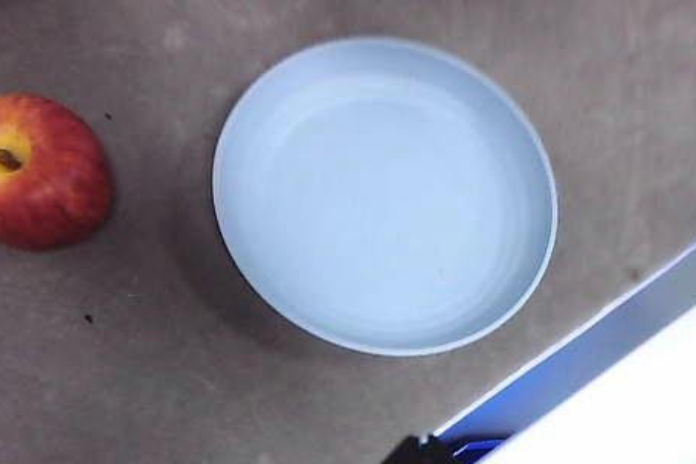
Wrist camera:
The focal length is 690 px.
Which of the blue plate at pixel x=386, y=203 or the apple at pixel x=20, y=161 would throw a shadow covering more area if both stood equally far from a single light?
Answer:
the blue plate
Suppose the lens faces north horizontally: is the apple at pixel x=20, y=161 more to the east or west of the image centre?
Answer:
west
If the length of the blue plate at pixel x=386, y=203 is found by multiplying the length of the apple at pixel x=20, y=161 by some factor, would a factor bigger than 1 be wrong?
Answer:
no
